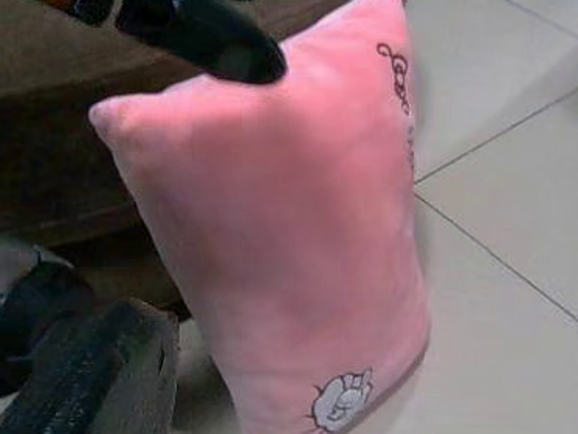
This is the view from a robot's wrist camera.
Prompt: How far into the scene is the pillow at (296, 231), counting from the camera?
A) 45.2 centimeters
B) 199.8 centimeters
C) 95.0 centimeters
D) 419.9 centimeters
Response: A

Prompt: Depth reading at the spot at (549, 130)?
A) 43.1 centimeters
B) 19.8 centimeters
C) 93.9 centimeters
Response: C

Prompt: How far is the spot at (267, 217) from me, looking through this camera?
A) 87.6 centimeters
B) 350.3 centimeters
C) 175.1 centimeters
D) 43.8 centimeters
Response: D

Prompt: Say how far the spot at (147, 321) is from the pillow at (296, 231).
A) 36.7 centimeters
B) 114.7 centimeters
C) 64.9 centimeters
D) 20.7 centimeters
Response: A

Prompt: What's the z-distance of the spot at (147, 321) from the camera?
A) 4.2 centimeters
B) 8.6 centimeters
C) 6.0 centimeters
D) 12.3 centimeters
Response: B

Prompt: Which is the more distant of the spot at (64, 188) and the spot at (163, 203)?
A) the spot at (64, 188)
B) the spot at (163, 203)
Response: A

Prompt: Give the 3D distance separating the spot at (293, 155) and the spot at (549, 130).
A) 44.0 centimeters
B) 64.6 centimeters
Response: B

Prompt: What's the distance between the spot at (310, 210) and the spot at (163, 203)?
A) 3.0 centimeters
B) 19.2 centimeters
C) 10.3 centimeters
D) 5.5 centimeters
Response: C

